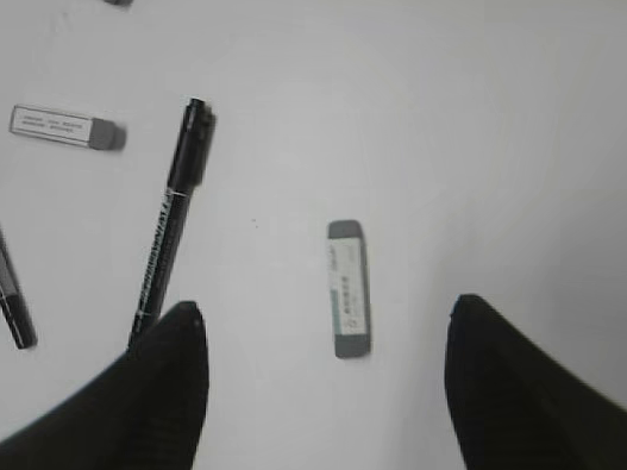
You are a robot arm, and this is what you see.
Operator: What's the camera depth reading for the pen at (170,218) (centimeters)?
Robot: 29 cm
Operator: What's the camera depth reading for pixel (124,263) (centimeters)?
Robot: 30 cm
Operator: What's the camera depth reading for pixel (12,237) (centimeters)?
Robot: 32 cm
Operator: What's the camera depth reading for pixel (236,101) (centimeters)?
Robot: 30 cm
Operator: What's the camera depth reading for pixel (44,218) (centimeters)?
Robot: 31 cm
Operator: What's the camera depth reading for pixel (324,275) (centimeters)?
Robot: 29 cm
